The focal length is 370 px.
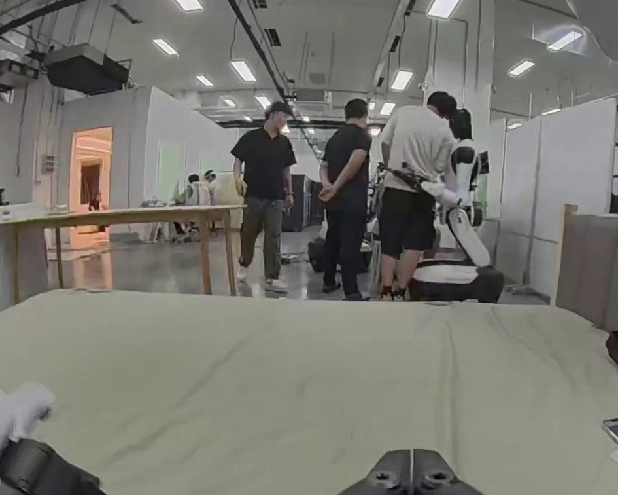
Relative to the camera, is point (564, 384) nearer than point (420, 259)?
Yes

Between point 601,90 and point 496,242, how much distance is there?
20.651 ft

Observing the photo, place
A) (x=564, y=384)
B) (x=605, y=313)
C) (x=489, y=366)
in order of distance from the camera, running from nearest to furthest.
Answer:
(x=564, y=384) < (x=489, y=366) < (x=605, y=313)

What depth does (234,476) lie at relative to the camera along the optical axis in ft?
1.243

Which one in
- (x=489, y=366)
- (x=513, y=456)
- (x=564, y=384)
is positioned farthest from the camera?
(x=489, y=366)

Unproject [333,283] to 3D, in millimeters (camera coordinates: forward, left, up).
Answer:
(3259, -209, -316)

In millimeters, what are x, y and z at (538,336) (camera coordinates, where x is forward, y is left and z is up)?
(795, -577, -220)

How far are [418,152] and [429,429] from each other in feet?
7.504

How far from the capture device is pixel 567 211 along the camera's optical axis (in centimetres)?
106.4

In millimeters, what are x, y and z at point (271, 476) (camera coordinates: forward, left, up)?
(381, 58, -259)

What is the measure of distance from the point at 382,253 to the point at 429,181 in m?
0.673

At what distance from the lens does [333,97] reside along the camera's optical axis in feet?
27.038

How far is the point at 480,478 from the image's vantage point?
0.339m

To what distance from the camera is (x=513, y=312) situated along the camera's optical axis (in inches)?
39.76

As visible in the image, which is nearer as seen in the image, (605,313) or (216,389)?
(216,389)

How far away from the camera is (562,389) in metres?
0.513

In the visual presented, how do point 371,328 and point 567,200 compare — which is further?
point 567,200

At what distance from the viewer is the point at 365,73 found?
25.864 ft

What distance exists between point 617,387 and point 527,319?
46.0 cm

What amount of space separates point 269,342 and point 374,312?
37.5cm

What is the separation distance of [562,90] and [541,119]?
5.779 metres

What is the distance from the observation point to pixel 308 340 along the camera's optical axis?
2.749 ft

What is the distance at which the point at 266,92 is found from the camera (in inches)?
315.23
